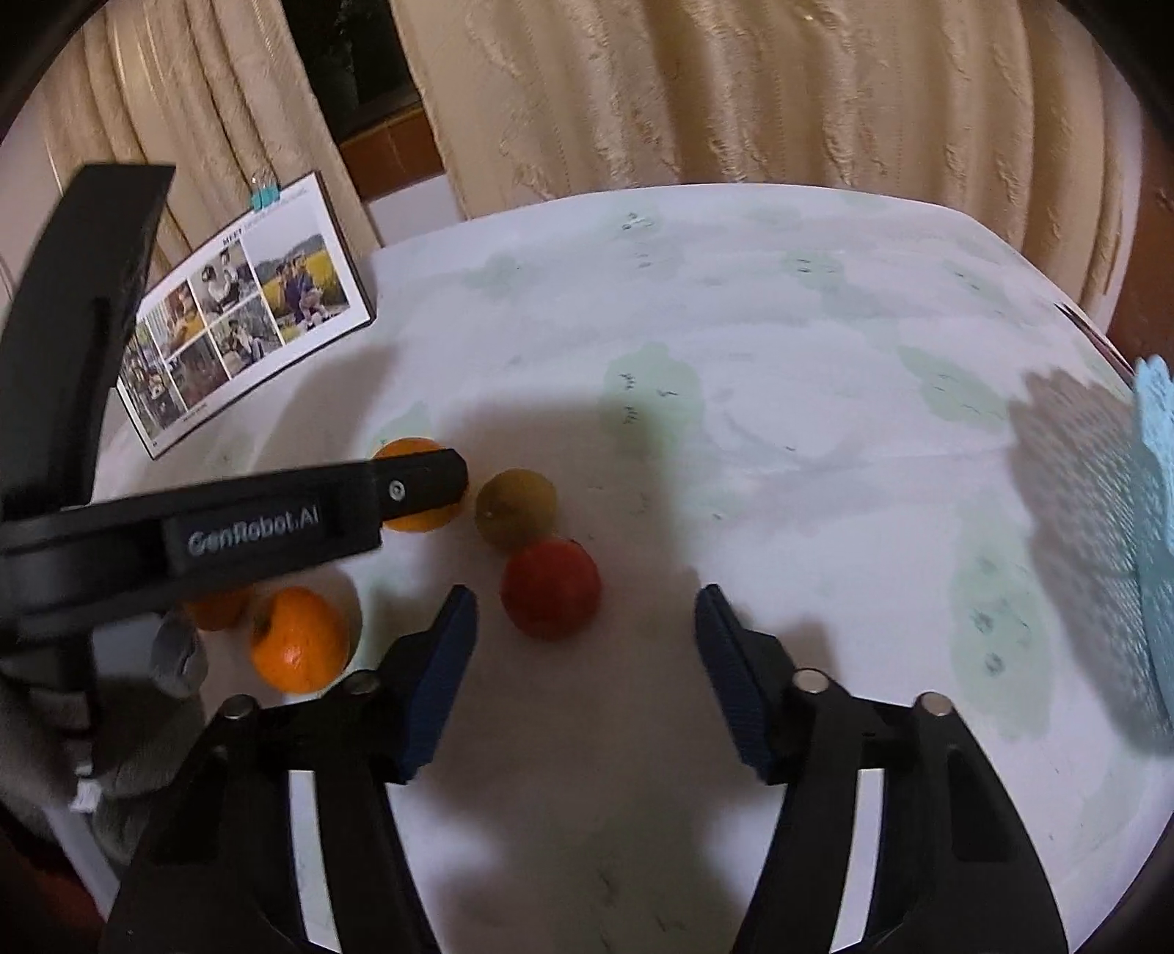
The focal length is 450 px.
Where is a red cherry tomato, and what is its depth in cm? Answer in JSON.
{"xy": [552, 588], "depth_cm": 12.1}
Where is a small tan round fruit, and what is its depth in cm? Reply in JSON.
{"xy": [519, 501], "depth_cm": 14.2}
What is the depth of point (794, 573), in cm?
12.7
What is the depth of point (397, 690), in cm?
7.2
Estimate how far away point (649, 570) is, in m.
0.140
